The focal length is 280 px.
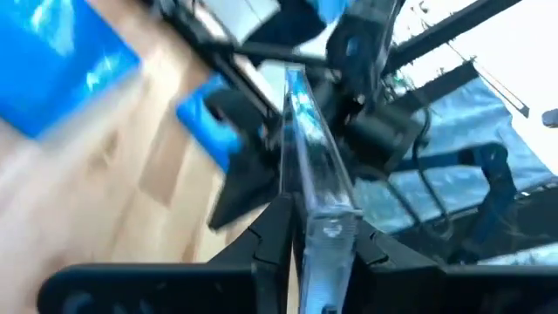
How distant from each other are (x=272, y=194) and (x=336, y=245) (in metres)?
0.24

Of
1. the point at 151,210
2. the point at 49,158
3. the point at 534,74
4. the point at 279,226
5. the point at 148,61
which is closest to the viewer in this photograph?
the point at 279,226

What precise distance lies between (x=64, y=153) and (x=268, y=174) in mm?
178

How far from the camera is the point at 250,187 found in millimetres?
281

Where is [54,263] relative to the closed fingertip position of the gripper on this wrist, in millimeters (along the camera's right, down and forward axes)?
(-172, 55, 89)

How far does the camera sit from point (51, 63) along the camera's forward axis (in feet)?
0.83

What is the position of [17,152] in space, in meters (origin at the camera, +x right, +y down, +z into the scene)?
(-0.197, -0.006, 0.209)

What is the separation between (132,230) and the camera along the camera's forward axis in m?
0.26

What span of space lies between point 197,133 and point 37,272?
24.4 cm

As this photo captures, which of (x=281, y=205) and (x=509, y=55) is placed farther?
(x=509, y=55)

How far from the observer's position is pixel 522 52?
1.78 m

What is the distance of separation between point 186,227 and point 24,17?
0.25 meters

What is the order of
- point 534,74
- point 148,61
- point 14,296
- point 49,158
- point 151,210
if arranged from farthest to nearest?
1. point 534,74
2. point 148,61
3. point 151,210
4. point 49,158
5. point 14,296

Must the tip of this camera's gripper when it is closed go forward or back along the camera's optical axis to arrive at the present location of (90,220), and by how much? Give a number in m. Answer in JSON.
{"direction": "forward", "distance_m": 0.122}

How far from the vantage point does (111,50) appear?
1.046ft

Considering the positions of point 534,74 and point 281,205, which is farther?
point 534,74

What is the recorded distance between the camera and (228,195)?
281 millimetres

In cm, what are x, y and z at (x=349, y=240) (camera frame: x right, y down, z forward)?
(1.5, 1.8, 6.3)

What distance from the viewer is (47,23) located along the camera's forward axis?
0.874 feet

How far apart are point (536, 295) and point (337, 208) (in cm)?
3.3

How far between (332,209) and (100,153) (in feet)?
0.90

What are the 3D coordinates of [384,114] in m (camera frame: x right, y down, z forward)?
(0.112, -0.049, 0.307)

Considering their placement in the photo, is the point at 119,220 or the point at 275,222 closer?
the point at 275,222

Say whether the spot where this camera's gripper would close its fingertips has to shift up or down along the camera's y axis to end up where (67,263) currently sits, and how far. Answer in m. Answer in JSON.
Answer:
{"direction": "down", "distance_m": 0.057}

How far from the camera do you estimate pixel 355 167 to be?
0.31 meters

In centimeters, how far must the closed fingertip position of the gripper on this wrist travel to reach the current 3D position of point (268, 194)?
18.8

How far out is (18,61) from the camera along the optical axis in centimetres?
23.2
